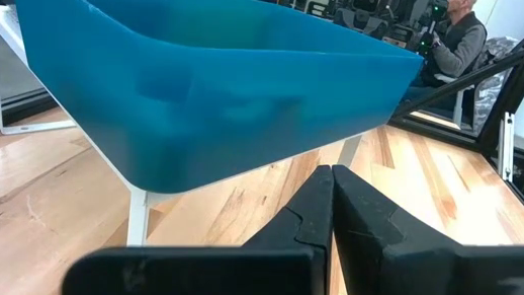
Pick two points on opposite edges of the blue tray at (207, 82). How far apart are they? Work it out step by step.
Physical size ≈ 24.3 cm
Opposite edges: (28, 61), (369, 129)
Size in pixels = √((369 - 28)² + (129 - 61)²) = 348 px
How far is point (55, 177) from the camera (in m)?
0.319
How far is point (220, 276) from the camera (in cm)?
3.5
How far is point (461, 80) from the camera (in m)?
0.704
